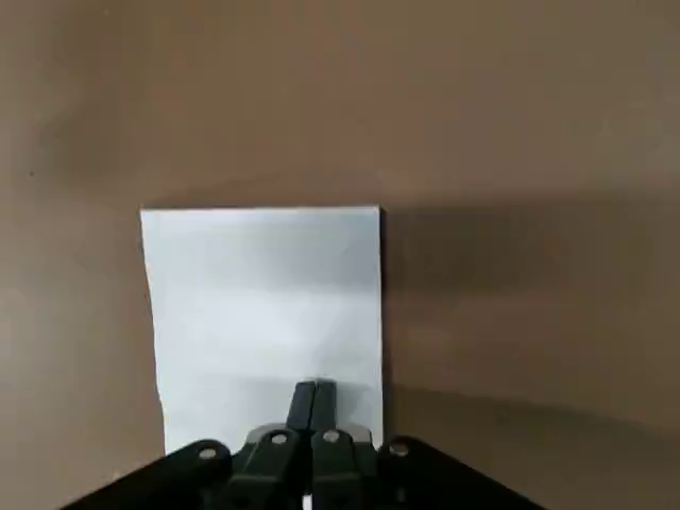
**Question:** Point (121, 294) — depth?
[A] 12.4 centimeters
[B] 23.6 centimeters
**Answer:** B

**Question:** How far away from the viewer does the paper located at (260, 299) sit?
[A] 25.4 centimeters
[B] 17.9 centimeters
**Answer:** B

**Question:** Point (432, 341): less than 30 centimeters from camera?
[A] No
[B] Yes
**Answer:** B

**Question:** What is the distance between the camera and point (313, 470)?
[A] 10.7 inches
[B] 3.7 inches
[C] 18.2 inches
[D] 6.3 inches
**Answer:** B

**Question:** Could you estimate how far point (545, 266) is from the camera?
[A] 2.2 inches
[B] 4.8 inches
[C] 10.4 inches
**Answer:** B

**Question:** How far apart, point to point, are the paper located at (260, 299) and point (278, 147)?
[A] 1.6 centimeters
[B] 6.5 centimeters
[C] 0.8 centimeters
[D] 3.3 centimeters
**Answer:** B

